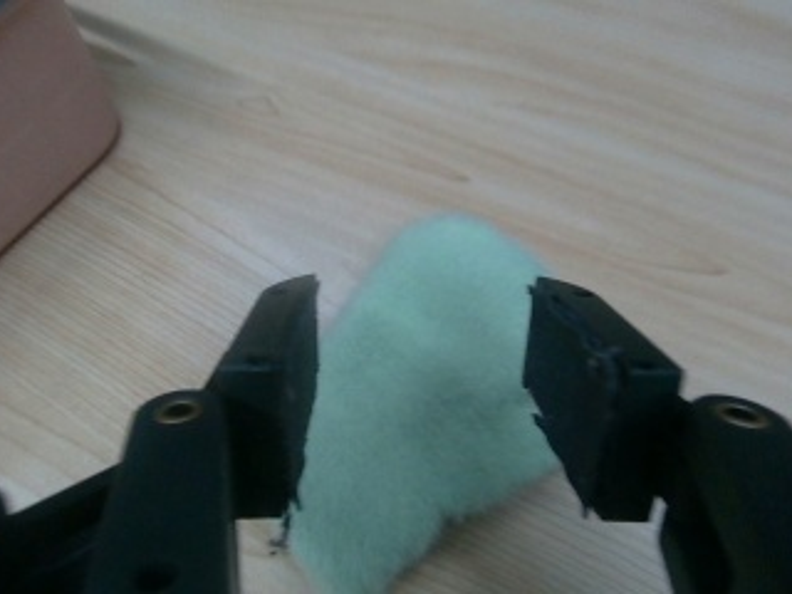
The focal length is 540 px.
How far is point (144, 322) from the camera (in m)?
0.191
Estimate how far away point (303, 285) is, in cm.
10.2
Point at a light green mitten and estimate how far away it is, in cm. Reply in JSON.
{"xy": [426, 441], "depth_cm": 14.6}
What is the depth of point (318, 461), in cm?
14.7
